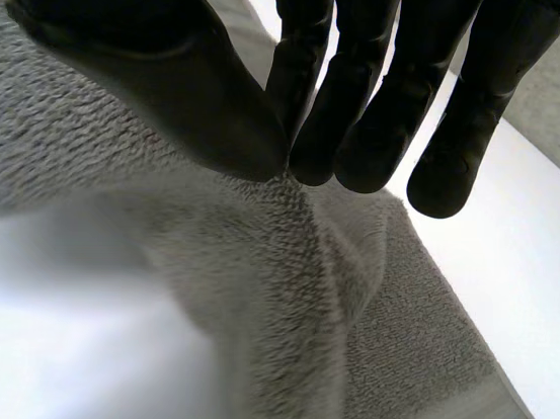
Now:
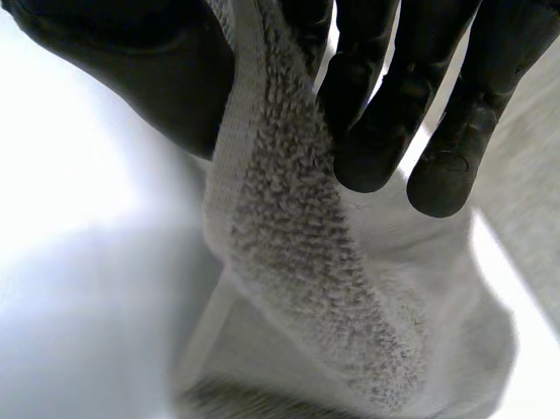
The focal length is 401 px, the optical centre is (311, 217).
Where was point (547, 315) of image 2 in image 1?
out of view
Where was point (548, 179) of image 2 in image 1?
[548, 64]
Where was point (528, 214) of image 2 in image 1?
[537, 99]
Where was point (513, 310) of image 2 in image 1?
[543, 184]
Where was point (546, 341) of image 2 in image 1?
out of view
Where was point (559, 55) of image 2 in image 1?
out of view
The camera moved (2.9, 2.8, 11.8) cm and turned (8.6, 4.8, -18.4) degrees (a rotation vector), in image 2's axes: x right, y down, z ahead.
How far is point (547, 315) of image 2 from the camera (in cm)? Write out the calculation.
Match in image 1: out of view, so can't triangulate
Depth ≈ 53.2 cm
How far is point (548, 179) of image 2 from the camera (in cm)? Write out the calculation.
Match in image 1: (548, 64)
Lens distortion: small
Without the rotation = (548, 64) rotated by (-8.6, -4.8, 18.4) degrees = (523, 204)
Disparity in x = 523 - 548 = -25 px
Pixels from centre = 523 - 311 = 212 px
Depth = (focal length · move right - pixels from centre · move ahead) / disparity = (401 · 2.9 - 212 · 11.8) / (-25) = (1162.9 - 2501.6) / (-25) = -1338.7 / (-25) = 53.5 cm
